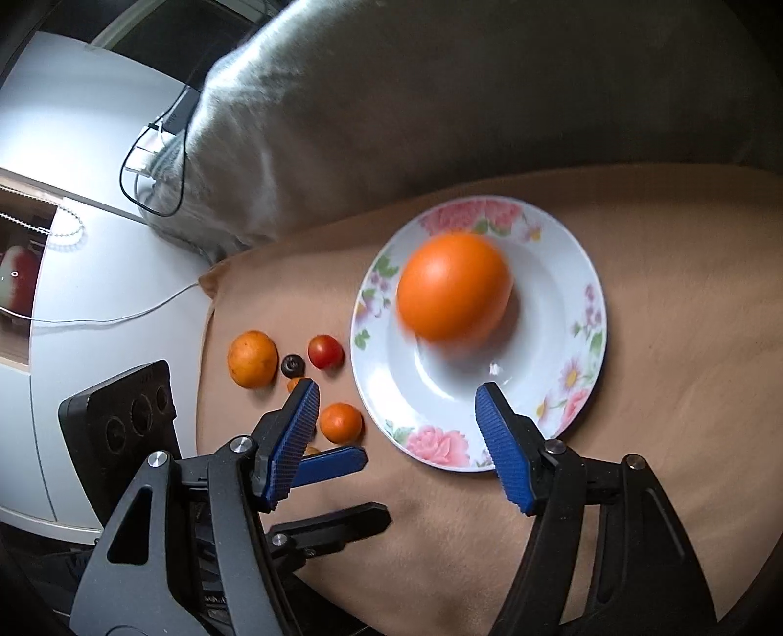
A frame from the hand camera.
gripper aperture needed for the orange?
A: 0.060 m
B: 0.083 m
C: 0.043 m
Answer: A
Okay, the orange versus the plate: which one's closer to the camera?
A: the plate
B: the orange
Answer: B
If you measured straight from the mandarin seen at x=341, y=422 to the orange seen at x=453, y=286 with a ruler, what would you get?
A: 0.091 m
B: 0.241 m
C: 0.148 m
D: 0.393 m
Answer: C
